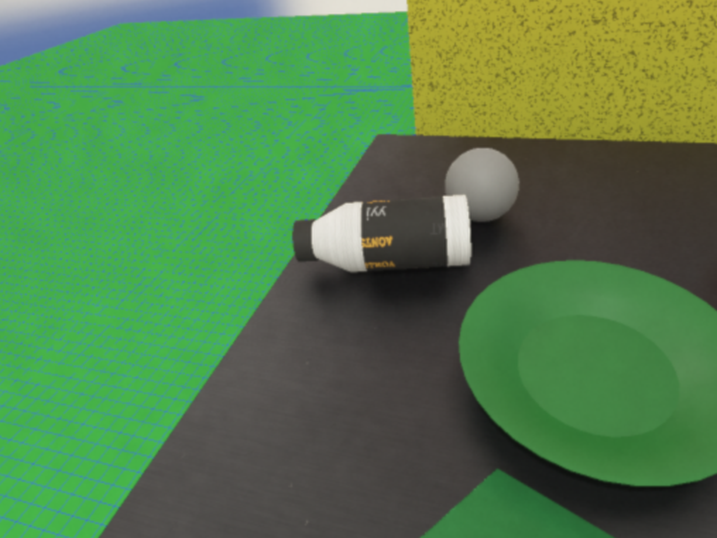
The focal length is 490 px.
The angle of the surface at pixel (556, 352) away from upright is 90 degrees.
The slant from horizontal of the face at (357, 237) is 56 degrees.
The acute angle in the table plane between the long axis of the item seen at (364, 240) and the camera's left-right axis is 4 degrees.
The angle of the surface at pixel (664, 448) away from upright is 60 degrees.
